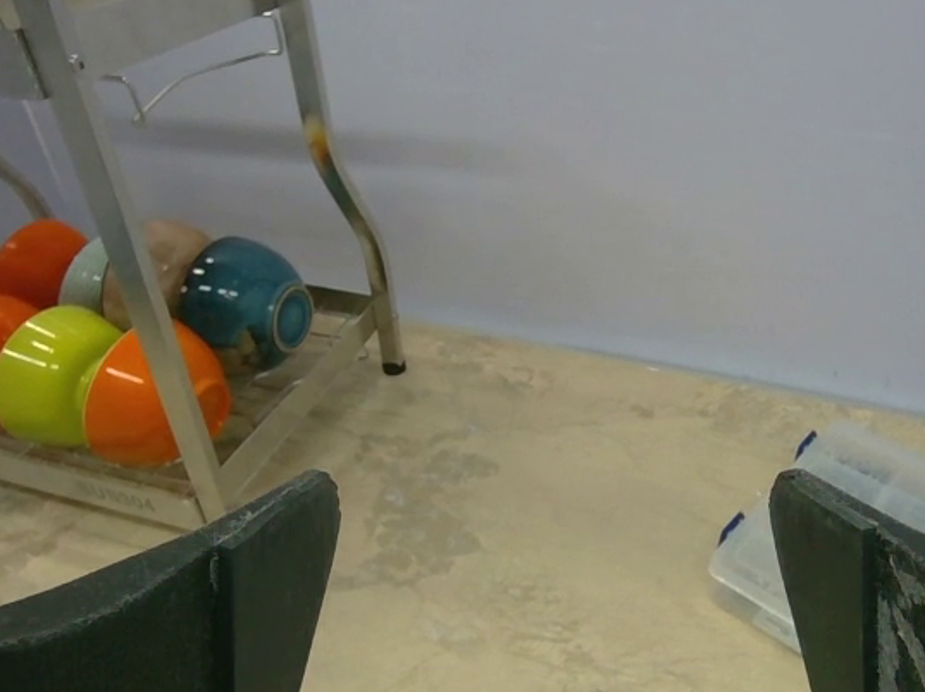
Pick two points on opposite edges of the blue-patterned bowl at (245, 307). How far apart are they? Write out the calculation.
Real span: about 10.5 cm
Edge pixels: (200, 253), (289, 351)
Span in pixels = sqrt((289 - 200)^2 + (351 - 253)^2) = 132 px
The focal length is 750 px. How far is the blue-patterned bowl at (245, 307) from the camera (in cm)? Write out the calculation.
Depth = focal length * real span / span in pixels = 750 * 10.5 / 132 = 59.7 cm
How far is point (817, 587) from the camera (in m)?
0.125
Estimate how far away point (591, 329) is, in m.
0.791
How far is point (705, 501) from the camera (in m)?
0.609
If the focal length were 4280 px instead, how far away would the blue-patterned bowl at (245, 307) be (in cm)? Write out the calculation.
Depth = focal length * real span / span in pixels = 4280 * 10.5 / 132 = 340.5 cm
